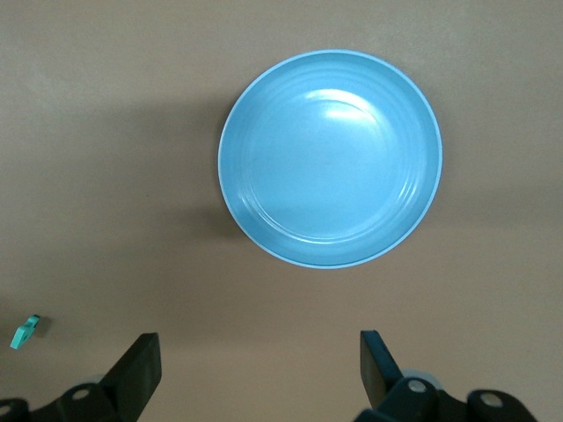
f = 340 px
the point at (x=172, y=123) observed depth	318 mm.
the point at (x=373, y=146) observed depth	313 mm.
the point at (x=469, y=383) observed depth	407 mm.
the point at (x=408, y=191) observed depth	318 mm.
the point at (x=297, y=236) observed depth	342 mm.
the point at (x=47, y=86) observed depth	312 mm.
